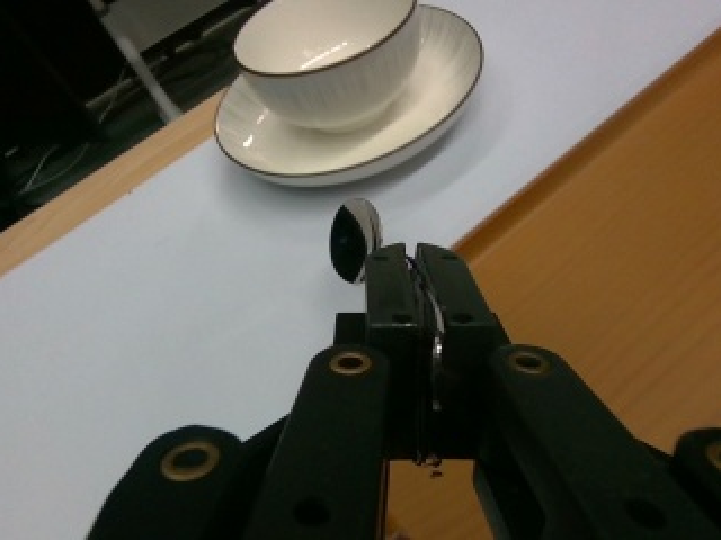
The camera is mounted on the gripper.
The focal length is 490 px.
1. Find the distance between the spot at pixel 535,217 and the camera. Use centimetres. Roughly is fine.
25 cm
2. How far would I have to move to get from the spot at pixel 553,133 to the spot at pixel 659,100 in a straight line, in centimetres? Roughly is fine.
6 cm
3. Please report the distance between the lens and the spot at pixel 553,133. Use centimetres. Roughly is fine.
28 cm
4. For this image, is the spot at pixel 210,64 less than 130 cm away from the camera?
no
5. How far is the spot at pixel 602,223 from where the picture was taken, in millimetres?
234 mm
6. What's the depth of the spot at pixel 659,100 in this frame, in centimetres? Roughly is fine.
27 cm
